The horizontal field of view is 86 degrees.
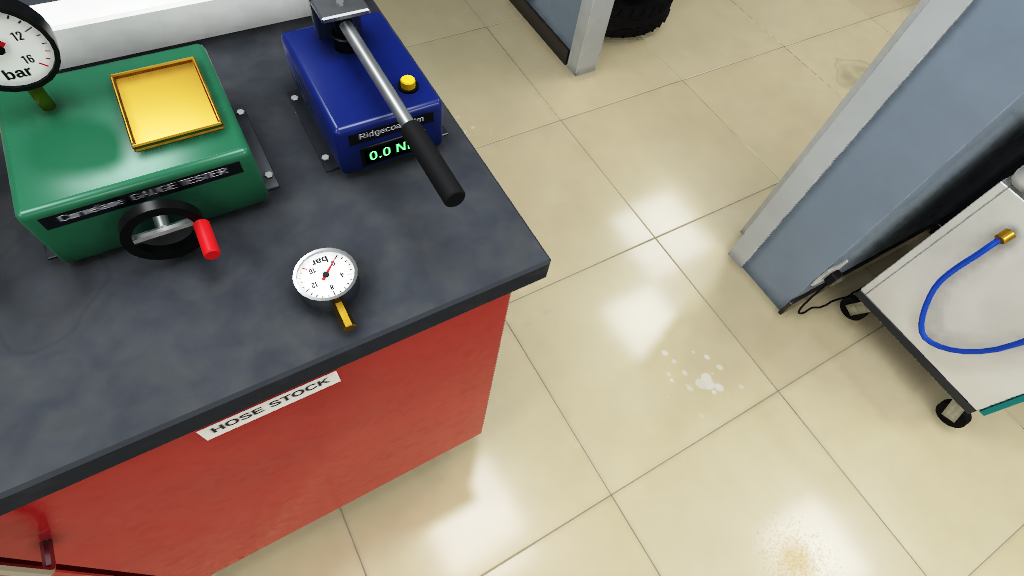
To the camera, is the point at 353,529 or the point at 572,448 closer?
the point at 353,529

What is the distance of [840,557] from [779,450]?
27.9 cm

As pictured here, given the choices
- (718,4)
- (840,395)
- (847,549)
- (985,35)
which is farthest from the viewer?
(718,4)

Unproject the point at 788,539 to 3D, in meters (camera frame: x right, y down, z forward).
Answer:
(0.699, 0.635, 1.380)

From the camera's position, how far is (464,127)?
6.538 ft

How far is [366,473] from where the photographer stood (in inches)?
42.95

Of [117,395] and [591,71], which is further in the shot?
[591,71]

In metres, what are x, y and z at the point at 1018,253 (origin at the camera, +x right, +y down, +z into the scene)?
(1.152, -0.078, 1.242)

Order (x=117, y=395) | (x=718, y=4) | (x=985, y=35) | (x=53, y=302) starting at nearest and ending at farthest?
(x=117, y=395), (x=53, y=302), (x=985, y=35), (x=718, y=4)

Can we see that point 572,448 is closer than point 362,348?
No

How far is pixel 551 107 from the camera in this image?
209.6 centimetres

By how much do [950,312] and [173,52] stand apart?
1764 millimetres

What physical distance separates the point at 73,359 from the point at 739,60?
8.373 ft

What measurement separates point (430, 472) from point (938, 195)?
5.030ft

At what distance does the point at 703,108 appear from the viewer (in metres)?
2.188

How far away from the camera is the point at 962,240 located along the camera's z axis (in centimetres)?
133.4

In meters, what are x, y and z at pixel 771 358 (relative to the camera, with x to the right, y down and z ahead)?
(0.779, 0.212, 1.640)

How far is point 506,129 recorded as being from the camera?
79.13 inches

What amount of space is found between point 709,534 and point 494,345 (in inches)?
35.09

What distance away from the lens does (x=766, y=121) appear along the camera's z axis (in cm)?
218.9

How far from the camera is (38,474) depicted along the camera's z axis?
0.489 m

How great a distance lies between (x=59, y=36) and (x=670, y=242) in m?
1.589

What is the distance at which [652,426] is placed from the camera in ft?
4.897
